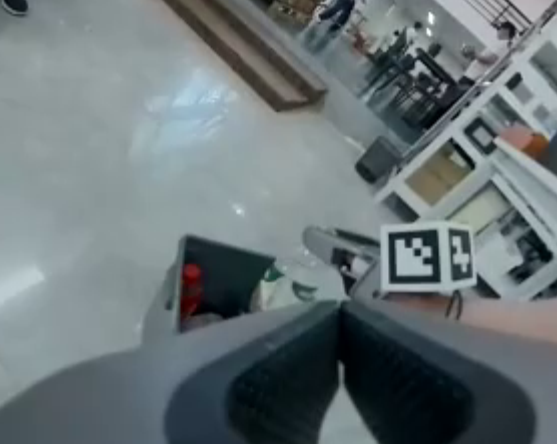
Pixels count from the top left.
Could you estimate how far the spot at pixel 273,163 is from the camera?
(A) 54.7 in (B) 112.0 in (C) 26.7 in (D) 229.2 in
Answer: (A) 54.7 in
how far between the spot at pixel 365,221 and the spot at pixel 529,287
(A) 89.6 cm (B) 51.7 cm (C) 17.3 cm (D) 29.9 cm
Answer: (A) 89.6 cm
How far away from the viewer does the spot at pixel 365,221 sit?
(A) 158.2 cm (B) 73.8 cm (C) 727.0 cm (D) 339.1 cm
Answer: (A) 158.2 cm
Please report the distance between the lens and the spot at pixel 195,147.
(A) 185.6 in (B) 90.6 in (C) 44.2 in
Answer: (C) 44.2 in
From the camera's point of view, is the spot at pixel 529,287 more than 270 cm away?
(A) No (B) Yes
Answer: (A) No
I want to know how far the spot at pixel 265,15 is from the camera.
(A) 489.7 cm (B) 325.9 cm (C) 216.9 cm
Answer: (C) 216.9 cm
